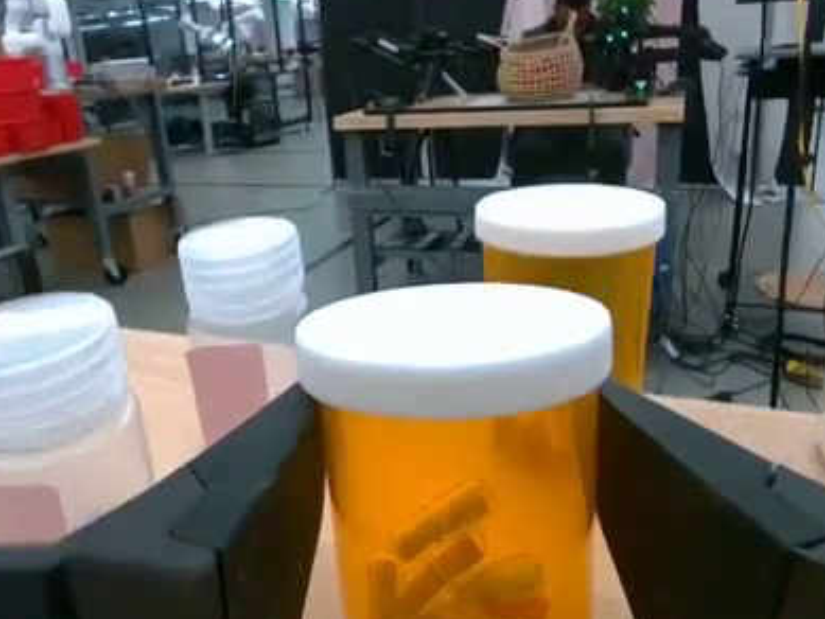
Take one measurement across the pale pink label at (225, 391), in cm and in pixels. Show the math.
Physical size ≈ 1.9 cm
Edges: (195, 398), (265, 383)
Size in pixels = √((265 - 195)² + (398 - 383)²) = 72 px
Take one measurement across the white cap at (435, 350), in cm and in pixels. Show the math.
Physical size ≈ 4.1 cm
Edges: (297, 350), (611, 350)
Size in pixels = 611 - 297 = 314 px
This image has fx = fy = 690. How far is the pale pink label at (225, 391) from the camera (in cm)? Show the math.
Depth = focal length · physical size / size in pixels = 690 · 1.9 / 72 = 18.2 cm
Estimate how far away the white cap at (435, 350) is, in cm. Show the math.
Depth = focal length · physical size / size in pixels = 690 · 4.1 / 314 = 9.0 cm
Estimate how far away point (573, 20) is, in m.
2.613
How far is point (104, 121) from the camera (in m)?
3.672
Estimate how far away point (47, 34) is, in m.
3.052
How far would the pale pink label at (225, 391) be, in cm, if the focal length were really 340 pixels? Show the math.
Depth = focal length · physical size / size in pixels = 340 · 1.9 / 72 = 9.0 cm
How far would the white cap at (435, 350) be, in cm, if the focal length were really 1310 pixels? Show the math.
Depth = focal length · physical size / size in pixels = 1310 · 4.1 / 314 = 17.1 cm
